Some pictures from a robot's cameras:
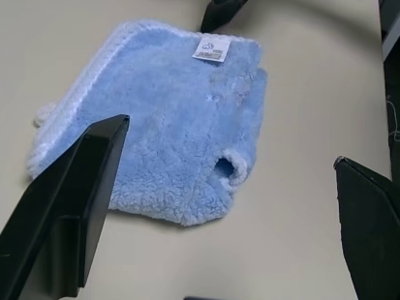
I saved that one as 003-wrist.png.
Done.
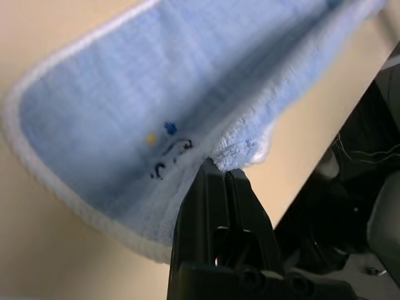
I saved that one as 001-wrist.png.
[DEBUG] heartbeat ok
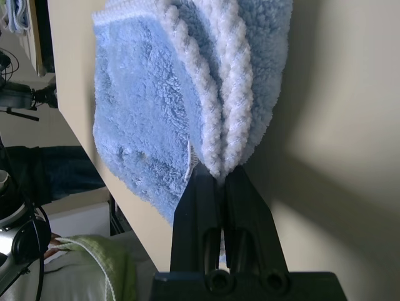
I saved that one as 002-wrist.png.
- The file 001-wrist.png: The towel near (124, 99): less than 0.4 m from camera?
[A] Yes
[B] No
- A
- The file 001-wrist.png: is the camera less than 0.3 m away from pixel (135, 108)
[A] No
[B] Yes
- B
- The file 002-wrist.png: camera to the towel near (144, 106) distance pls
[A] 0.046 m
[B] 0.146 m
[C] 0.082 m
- B
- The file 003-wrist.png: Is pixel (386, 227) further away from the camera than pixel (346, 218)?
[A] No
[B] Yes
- A
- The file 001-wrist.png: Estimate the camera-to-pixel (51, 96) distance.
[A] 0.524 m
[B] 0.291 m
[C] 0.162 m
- C
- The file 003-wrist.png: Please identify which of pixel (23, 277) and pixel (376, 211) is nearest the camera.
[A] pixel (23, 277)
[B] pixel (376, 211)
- A
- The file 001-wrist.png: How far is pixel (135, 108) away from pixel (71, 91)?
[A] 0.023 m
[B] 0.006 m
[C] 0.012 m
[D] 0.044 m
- D
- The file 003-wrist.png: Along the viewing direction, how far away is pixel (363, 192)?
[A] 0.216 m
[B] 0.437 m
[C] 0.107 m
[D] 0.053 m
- C
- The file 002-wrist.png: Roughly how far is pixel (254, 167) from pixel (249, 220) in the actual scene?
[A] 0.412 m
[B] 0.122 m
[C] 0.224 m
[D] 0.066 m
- D
